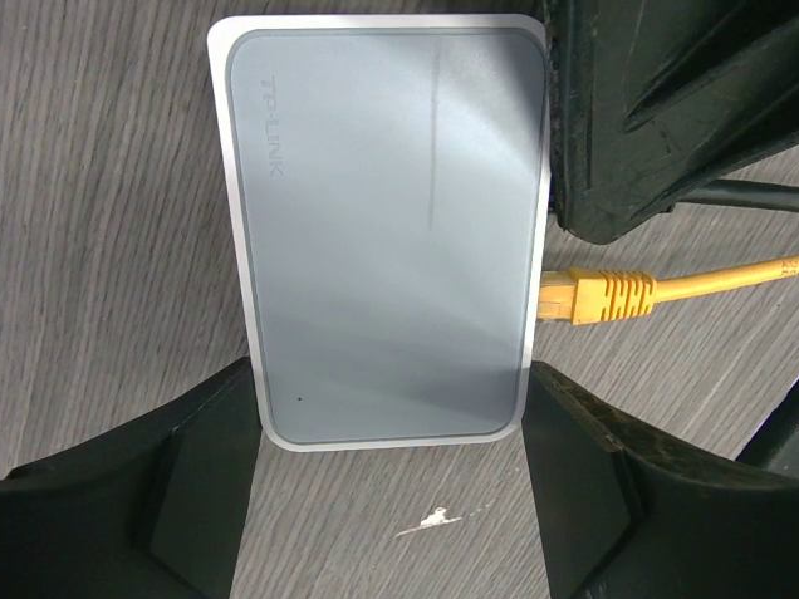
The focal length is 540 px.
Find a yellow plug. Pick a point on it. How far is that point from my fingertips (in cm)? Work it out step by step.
Where the fingertips would meet: at (387, 369), depth: about 14.9 cm
Yellow plug: at (586, 295), depth: about 13.8 cm
Ahead = object depth - fingertip depth = 13.8 - 14.9 = -1.1 cm
Right of the fingertips: about 5.1 cm
Down from the fingertips: about -2.0 cm
Distance = sqrt(ahead^2 + right^2 + down^2) = sqrt((-1.1)^2 + 5.1^2 + (-2.0)^2) = 5.6 cm
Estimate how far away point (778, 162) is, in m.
0.153
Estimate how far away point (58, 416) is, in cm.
15.5
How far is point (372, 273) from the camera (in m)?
0.123
